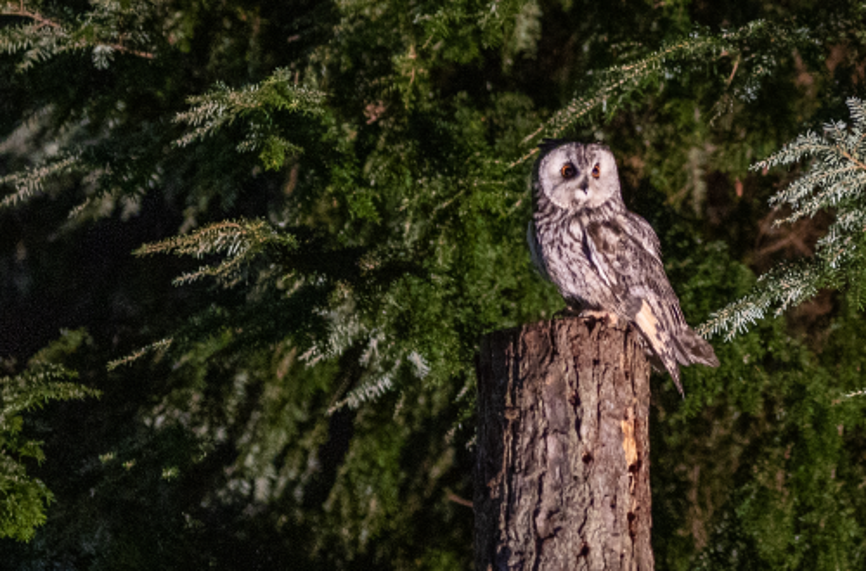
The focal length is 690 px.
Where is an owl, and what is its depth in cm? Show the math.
Location: (607, 253)
Edge pixels: (541, 146), (681, 393)
Span in pixels = sqrt((681 - 541)**2 + (393 - 146)**2) = 284 px
Physical span ~ 35.0 cm
Distance = focal length * physical span / span in pixels = 690 * 35.0 / 284 = 85.0 cm
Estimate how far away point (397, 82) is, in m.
0.844
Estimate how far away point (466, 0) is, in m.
0.816
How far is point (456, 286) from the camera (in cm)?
84.6
